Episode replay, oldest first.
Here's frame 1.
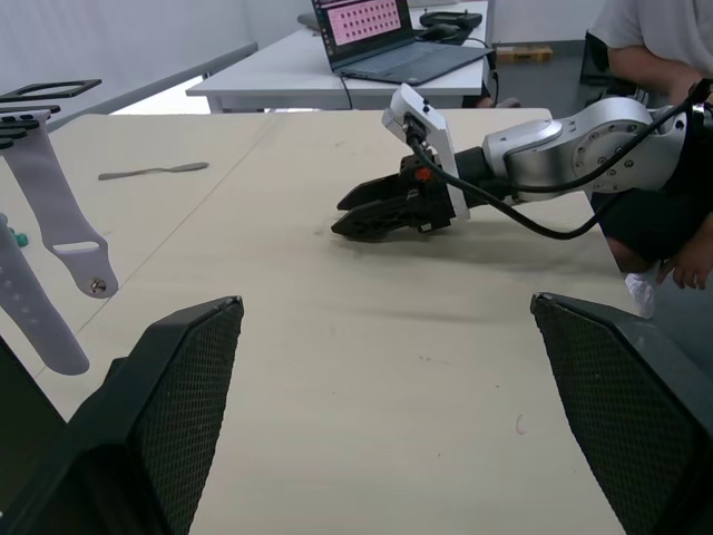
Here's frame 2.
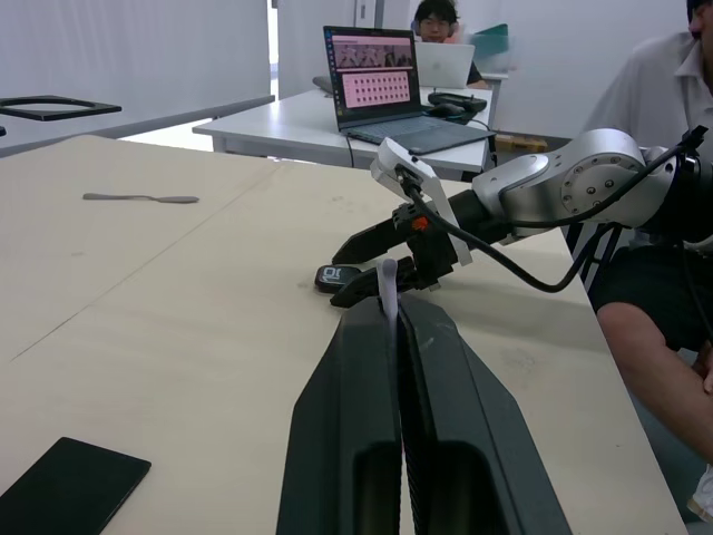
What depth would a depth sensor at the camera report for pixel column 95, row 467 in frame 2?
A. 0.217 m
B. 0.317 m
A.
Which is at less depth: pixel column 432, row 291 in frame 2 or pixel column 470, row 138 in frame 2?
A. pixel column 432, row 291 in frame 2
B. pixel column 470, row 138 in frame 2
A.
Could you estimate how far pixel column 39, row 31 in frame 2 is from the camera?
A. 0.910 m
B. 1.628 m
A.
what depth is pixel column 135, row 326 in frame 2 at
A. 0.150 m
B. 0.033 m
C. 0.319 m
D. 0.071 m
C.
